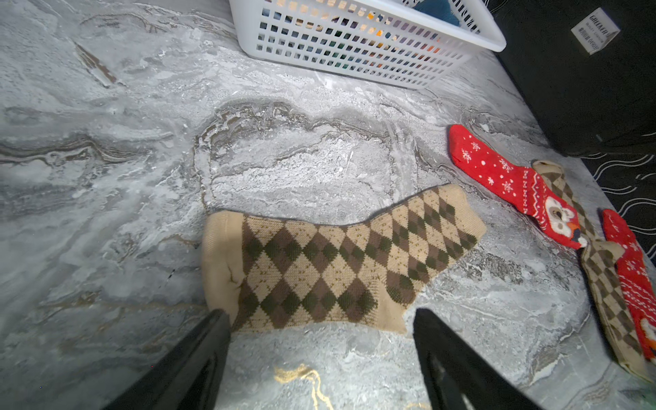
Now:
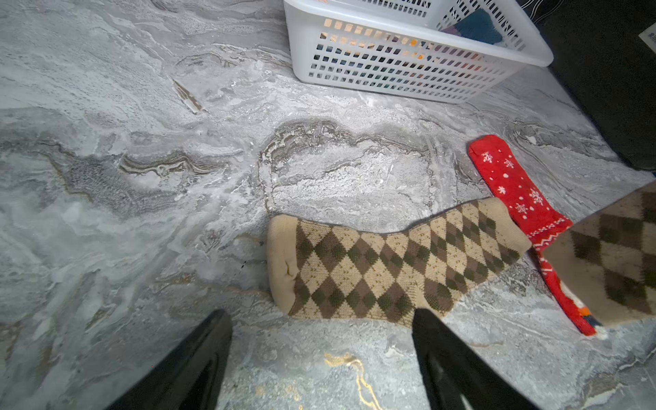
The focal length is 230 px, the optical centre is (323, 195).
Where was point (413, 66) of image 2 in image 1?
[372, 43]
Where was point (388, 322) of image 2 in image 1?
[348, 322]
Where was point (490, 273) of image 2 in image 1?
[450, 259]
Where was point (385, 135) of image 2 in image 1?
[345, 119]
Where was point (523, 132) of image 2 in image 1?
[478, 120]
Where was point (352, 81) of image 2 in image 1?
[307, 58]
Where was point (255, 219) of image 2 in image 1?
[188, 217]
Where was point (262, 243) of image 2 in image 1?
[197, 246]
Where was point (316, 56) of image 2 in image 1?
[262, 25]
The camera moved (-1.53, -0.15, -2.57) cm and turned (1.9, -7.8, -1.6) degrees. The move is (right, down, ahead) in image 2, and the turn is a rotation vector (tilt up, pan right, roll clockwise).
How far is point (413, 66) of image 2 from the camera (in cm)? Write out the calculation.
In image 1: (372, 43)
Lens distortion: small, but non-square pixels can throw off triangulation
Depth ≈ 27.5 cm
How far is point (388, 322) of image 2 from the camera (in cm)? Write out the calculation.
In image 1: (348, 322)
Lens distortion: small, but non-square pixels can throw off triangulation
Depth ≈ 20.4 cm
